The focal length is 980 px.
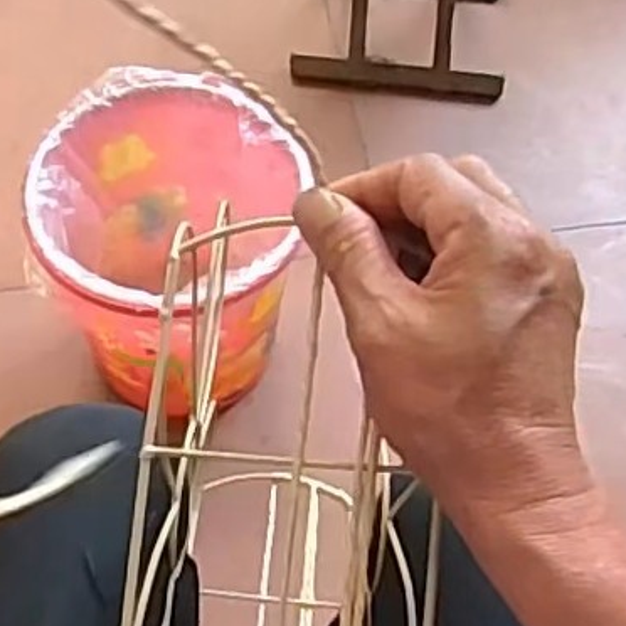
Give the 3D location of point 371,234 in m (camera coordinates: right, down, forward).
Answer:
(0.021, -0.029, 0.362)

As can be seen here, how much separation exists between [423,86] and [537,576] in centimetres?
97.4

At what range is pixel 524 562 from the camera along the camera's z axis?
32.3 cm

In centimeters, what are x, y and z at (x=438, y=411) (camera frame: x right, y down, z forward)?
(4.2, 3.3, 33.1)

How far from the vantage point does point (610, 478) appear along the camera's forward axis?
1.016 metres

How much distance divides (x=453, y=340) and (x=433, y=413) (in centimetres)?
2.5

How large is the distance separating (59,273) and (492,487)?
538mm

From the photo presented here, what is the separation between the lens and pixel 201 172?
0.979 m

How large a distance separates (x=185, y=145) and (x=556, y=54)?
599 millimetres

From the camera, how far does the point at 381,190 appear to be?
37.1cm

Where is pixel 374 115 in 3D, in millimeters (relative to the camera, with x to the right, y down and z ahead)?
(75, -243, 1209)

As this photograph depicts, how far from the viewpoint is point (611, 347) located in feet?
3.588

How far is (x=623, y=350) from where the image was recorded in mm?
1083

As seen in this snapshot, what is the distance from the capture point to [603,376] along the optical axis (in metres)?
1.083

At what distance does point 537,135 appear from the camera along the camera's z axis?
121.5cm

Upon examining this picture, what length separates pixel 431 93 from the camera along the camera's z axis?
1222mm

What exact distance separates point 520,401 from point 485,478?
0.092 feet
